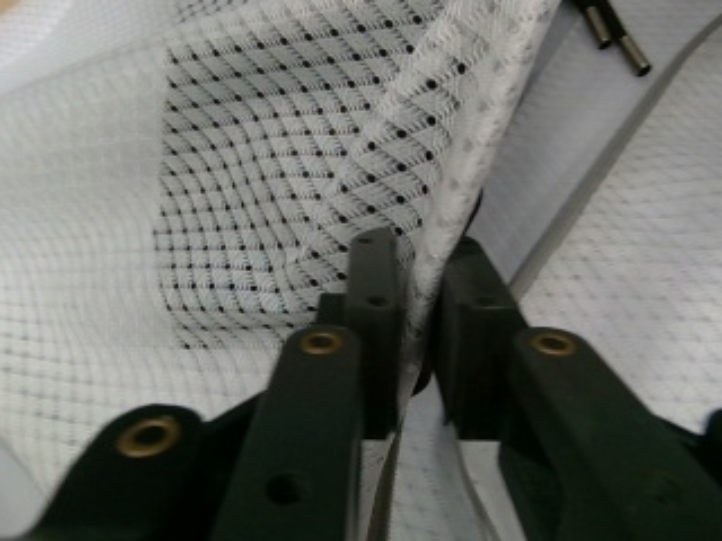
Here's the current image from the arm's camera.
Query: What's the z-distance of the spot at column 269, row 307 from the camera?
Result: That's 16.5 cm.
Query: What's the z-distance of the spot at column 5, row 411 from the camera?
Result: That's 17.9 cm.
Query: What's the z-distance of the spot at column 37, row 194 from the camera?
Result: That's 20.0 cm.
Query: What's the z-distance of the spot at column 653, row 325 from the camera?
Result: That's 15.3 cm.
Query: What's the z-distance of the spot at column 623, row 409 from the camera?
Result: That's 5.8 cm.
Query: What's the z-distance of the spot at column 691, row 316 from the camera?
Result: That's 15.1 cm.
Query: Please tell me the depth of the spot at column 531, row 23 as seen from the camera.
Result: I'd say 8.3 cm.
